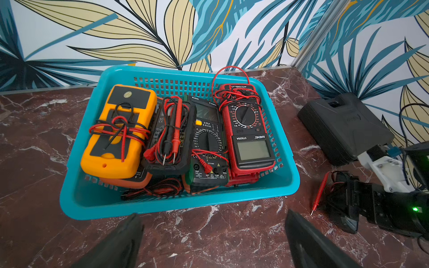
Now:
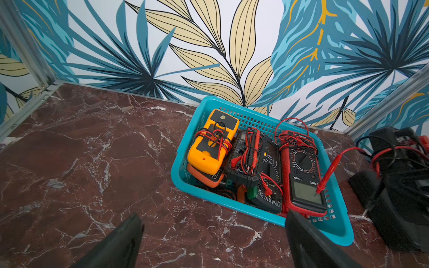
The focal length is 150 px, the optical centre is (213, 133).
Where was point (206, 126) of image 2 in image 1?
[102, 115]
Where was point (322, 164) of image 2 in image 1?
[266, 112]
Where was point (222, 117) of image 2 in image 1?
[127, 95]
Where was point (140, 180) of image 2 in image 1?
[49, 211]
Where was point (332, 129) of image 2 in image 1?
[279, 65]
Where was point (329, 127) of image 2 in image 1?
[277, 63]
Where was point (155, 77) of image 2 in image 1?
[26, 58]
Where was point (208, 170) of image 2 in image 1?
[118, 175]
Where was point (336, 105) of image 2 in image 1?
[278, 36]
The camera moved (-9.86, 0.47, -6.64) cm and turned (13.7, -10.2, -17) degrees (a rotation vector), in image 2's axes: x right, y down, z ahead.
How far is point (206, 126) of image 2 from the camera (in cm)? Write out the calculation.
In image 1: (102, 115)
Lens distortion: small
Without the rotation = (102, 115) rotated by (-13.7, 10.2, 17) degrees = (144, 126)
Parallax in x = 144 - 206 = -62 px
Pixels from centre = 144 - 213 = -69 px
Depth = (focal length * move right - pixels from centre * move ahead) / parallax = (150 * (-9.86) - (-69) * (-6.64)) / (-62) = (-1479 - 458.16) / (-62) = -1937.16 / (-62) = 31.2 cm
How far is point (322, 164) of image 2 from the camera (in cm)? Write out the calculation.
In image 1: (266, 112)
Lens distortion: small
Without the rotation = (266, 112) rotated by (-13.7, 10.2, 17) degrees = (298, 170)
Parallax in x = 298 - 322 = -24 px
Pixels from centre = 298 - 213 = 85 px
Depth = (focal length * move right - pixels from centre * move ahead) / parallax = (150 * (-9.86) - 85 * (-6.64)) / (-24) = (-1479 - (-564.4)) / (-24) = -914.6 / (-24) = 38.1 cm
